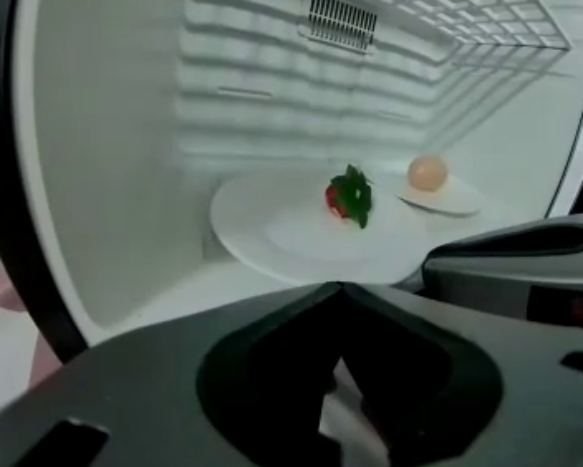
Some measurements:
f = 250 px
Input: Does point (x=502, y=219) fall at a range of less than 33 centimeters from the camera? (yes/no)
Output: Yes.
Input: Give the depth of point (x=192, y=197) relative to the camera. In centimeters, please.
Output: 18.8 centimeters.
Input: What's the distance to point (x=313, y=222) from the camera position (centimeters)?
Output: 16.7 centimeters.
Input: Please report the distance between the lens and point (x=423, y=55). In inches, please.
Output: 9.7 inches.
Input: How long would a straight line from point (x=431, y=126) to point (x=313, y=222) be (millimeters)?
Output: 275 millimeters.
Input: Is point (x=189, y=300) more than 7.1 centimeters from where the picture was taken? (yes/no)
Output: Yes.
